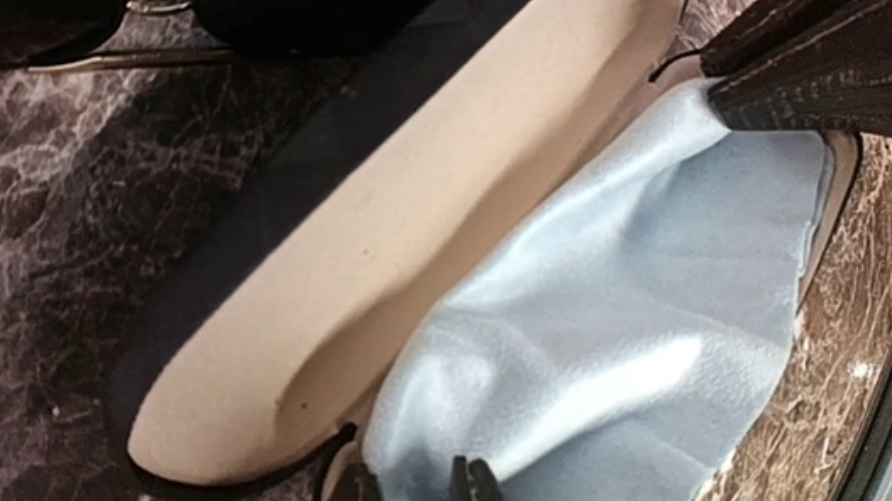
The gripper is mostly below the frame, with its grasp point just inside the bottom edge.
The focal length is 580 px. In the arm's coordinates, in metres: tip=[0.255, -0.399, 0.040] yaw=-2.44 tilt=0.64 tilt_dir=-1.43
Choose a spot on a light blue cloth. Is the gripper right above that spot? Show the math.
Light blue cloth: pixel (608, 356)
Where the gripper would land: (417, 484)
Gap right in the picture ≈ 0.032 m
Gap up in the picture ≈ 0.022 m
Picture right, in the arm's axes = (cos(yaw), sin(yaw)) = (cos(-2.44), sin(-2.44)) = (-0.764, -0.645)
Picture up, in the arm's axes = (-sin(yaw), cos(yaw)) = (0.645, -0.764)
Move = gap right * picture right + gap up * picture up = 0.032 * (-0.764, -0.645) + 0.022 * (0.645, -0.764) = (-0.010, -0.037) m
New position = tip + move = (0.255, -0.399) + (-0.010, -0.037) = (0.245, -0.436) m
Length of the move = sqrt((-0.010)^2 + (-0.037)^2) = 0.038 m
Lined up (within 0.02 m)? 0.038 >= 0.02, so no
